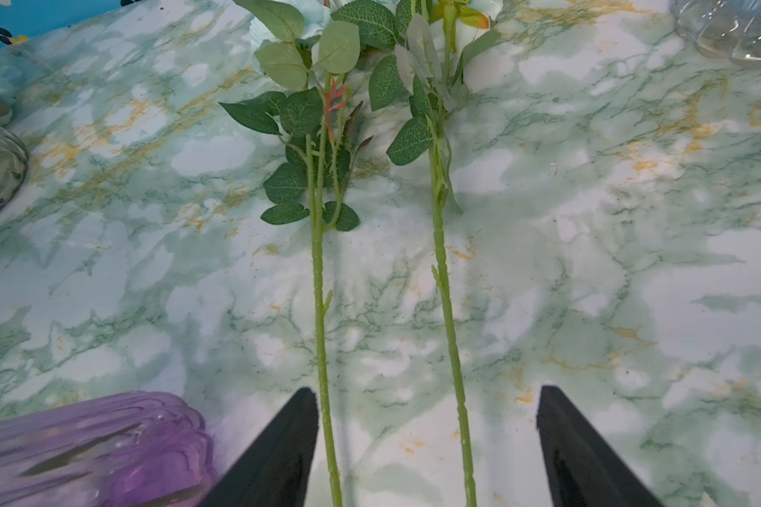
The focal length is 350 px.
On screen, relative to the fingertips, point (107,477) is lower.
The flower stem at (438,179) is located 5.4 in from the end effector's fingertips.
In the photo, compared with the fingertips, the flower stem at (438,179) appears higher.
